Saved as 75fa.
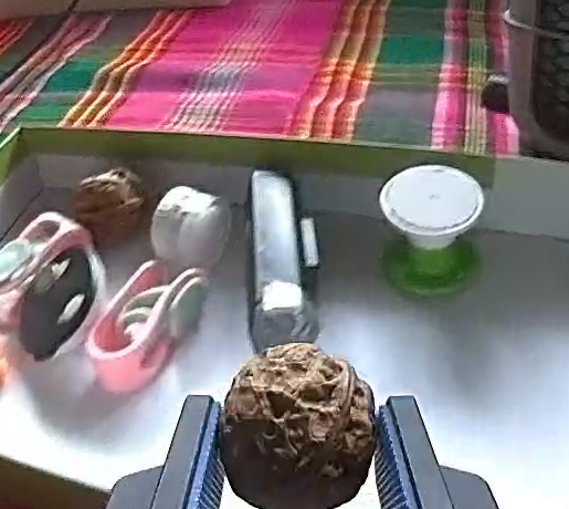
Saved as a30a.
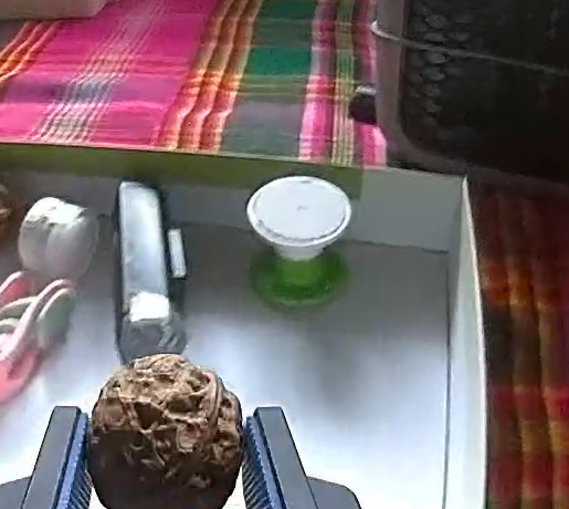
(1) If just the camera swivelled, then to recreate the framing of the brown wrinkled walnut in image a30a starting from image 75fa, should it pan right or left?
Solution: right
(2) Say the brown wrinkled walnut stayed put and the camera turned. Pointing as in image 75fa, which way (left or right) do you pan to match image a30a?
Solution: right
